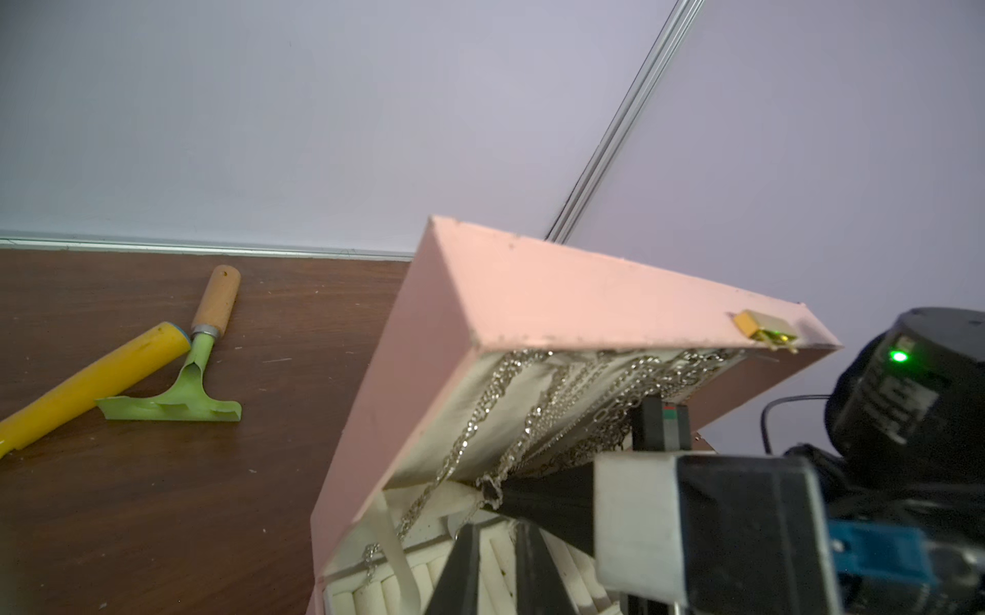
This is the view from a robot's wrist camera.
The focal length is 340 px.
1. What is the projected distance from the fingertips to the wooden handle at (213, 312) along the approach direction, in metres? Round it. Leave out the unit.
0.22
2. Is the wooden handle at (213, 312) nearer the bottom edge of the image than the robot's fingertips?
no
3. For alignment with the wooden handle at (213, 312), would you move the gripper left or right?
left
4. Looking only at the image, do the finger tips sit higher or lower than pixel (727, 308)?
lower
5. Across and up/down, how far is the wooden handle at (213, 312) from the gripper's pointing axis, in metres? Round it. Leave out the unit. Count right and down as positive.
(-0.25, 0.04)
